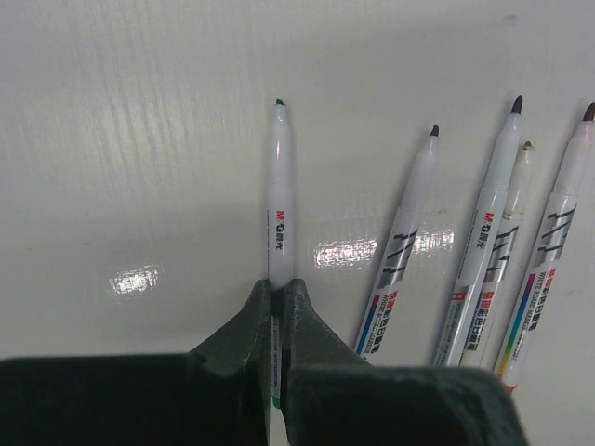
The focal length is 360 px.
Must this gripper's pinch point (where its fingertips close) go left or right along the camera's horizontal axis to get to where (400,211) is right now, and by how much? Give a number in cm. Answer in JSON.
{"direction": "right", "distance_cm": 4.7}

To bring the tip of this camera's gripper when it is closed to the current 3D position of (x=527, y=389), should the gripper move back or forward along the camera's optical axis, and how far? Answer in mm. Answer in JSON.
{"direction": "forward", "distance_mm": 34}

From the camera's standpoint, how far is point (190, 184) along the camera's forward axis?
5.30 inches

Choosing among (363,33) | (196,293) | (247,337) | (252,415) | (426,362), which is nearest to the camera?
(252,415)

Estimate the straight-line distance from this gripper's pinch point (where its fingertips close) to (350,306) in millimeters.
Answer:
32

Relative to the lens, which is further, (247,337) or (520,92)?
(520,92)

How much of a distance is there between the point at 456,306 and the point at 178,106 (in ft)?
0.45

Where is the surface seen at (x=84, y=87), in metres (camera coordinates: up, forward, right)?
(0.047, 0.122, -0.074)

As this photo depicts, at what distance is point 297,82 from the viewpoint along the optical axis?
0.13 meters

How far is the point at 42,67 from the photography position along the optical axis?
0.389ft

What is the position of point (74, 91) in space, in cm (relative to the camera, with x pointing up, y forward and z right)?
(4.6, 12.2, -7.7)

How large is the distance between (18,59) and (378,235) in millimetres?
141

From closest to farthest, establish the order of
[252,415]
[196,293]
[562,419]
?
[252,415] < [196,293] < [562,419]

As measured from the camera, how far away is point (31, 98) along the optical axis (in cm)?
12.1

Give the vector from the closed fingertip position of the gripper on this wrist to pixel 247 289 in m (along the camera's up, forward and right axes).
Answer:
(-0.001, 0.001, -0.014)

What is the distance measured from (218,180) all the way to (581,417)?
0.23m

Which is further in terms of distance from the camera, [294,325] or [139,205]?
[139,205]

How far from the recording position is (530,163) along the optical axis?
0.14 meters

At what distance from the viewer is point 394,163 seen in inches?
5.51

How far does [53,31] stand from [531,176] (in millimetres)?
180

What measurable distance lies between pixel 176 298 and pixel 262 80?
0.09m

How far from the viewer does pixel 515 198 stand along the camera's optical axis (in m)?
0.14

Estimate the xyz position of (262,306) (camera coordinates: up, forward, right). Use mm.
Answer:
(-25, 111, -12)

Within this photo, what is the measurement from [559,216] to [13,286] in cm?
22.1

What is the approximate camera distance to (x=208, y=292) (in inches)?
5.83

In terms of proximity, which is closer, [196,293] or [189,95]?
[189,95]

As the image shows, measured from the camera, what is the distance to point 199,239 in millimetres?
141
